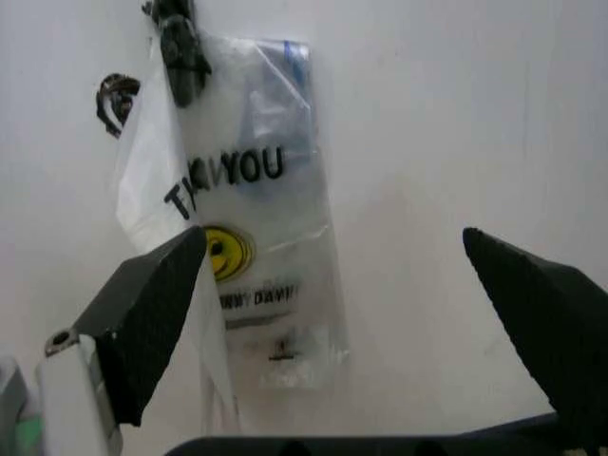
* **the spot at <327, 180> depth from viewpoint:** 39.3 centimetres
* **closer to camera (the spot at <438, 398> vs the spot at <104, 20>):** the spot at <104, 20>
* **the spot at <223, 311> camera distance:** 43.5 centimetres
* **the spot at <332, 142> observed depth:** 38.4 centimetres
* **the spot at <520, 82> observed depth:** 36.0 centimetres
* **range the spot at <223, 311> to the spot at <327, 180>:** 19.9 centimetres
